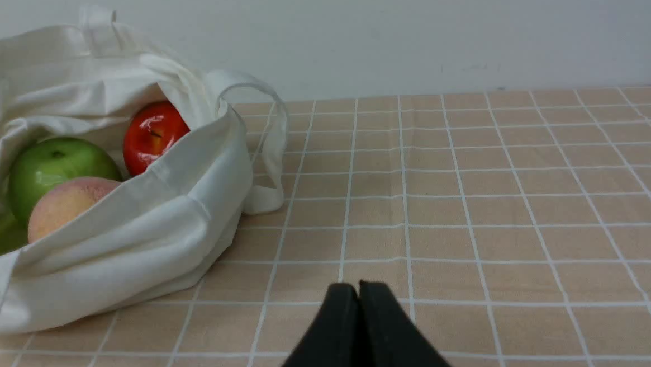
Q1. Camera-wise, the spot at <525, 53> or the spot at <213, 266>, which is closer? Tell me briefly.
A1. the spot at <213, 266>

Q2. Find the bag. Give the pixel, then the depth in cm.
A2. <157, 230>, 29.1 centimetres

